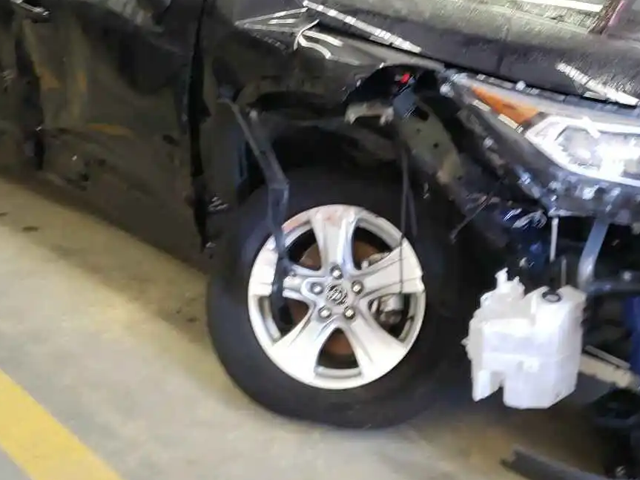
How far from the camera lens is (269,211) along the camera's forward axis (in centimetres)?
241

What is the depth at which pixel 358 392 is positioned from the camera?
250 centimetres

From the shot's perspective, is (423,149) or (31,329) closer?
(423,149)

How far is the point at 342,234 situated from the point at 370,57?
0.49 meters

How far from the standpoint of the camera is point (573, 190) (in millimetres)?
1903

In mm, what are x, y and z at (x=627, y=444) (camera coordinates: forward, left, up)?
(2347, -774, -513)

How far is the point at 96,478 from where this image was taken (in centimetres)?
241

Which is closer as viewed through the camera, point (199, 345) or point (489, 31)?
point (489, 31)

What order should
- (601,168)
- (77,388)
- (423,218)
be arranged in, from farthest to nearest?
(77,388)
(423,218)
(601,168)

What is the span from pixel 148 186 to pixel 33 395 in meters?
0.73

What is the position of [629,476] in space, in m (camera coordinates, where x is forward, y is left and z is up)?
(2.23, -0.74, -0.56)

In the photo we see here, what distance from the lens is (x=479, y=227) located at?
2077 millimetres

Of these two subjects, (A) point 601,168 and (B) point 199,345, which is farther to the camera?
(B) point 199,345

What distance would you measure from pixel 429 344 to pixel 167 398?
2.78ft

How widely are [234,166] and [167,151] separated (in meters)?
0.34

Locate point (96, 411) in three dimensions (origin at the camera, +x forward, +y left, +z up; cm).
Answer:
(269, 64, -49)

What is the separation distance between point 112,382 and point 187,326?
1.31ft

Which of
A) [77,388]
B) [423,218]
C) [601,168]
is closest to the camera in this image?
[601,168]

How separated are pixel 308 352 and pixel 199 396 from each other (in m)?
0.43

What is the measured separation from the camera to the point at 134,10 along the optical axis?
2.78m

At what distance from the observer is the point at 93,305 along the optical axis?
3.29 m

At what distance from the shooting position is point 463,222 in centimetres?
213

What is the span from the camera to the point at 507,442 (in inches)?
102
